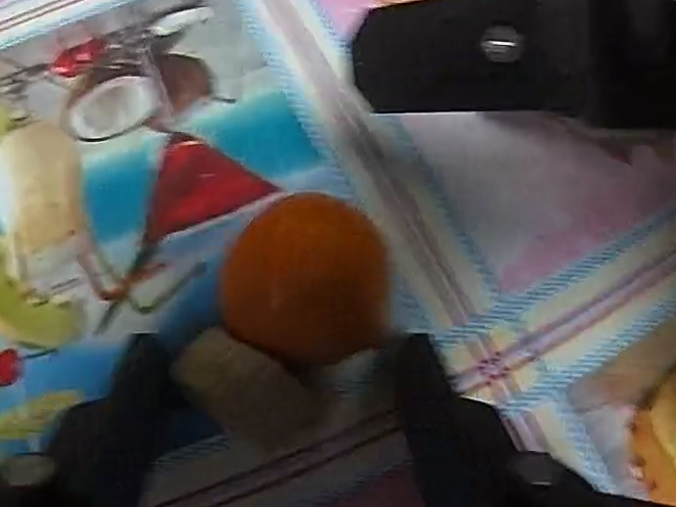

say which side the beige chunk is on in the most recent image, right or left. left
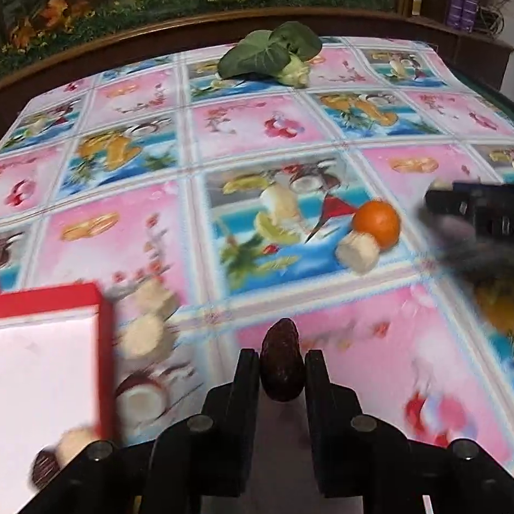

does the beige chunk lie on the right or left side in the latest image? right
